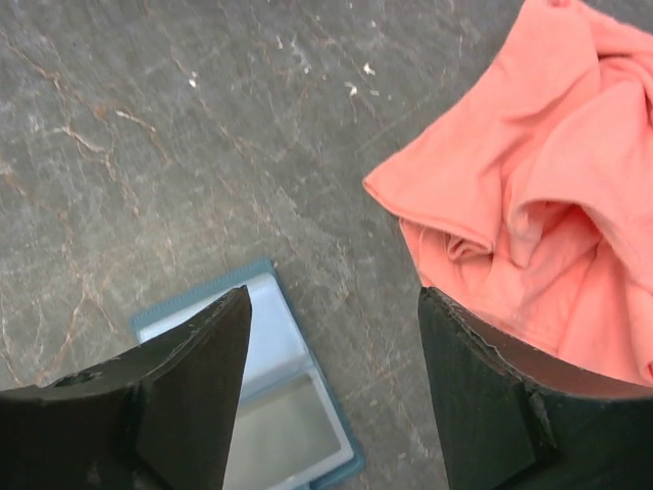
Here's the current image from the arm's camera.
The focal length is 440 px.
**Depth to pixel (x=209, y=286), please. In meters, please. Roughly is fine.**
0.31

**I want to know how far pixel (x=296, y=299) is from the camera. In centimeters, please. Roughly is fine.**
32

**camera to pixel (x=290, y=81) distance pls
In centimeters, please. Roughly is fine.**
36

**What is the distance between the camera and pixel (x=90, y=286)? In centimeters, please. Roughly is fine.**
31

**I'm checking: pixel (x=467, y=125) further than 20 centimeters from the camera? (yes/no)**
Yes

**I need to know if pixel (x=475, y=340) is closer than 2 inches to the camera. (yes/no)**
No

